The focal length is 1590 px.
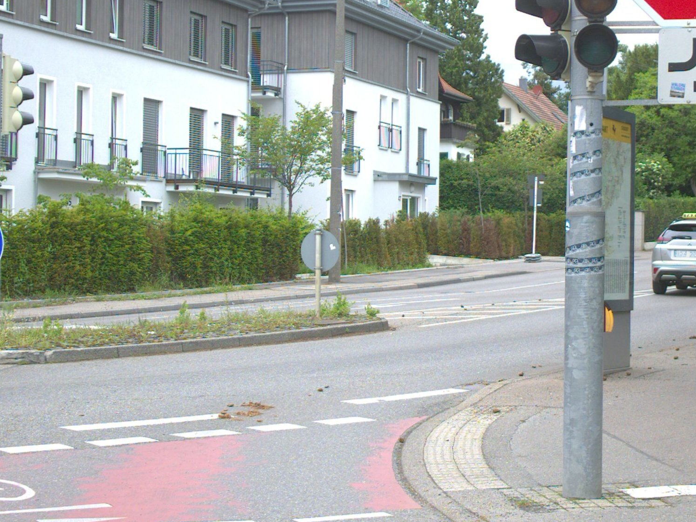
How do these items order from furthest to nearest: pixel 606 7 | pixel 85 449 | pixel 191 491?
pixel 85 449 > pixel 191 491 > pixel 606 7

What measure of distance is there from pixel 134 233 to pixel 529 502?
25.8 m

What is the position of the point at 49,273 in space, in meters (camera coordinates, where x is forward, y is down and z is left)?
(32.34, 0.25, 6.05)

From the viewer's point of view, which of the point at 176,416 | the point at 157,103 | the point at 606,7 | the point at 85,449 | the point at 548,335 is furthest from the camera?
the point at 157,103

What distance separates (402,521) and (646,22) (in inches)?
125

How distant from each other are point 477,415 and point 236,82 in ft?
132

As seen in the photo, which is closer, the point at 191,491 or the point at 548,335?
the point at 191,491

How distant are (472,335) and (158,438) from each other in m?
10.6

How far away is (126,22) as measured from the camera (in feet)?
153

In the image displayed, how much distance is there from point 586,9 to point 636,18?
17.1 inches

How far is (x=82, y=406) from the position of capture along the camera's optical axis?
13.3 meters

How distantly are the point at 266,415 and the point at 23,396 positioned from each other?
2.48m

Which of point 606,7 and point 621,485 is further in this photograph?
point 621,485

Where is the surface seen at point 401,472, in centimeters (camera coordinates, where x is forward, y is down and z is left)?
(1020, 135, -34)

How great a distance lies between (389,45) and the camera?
2483 inches

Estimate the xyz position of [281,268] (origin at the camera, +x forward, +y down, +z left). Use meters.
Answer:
(39.36, 0.19, 1.66)

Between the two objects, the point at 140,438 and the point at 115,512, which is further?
the point at 140,438

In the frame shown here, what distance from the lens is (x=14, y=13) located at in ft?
135

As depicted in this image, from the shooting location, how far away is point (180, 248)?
1411 inches

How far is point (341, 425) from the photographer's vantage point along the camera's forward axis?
12.4 metres

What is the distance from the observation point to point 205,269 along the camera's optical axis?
120ft

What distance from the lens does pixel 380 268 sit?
44277 mm

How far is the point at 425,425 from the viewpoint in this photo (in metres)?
12.5
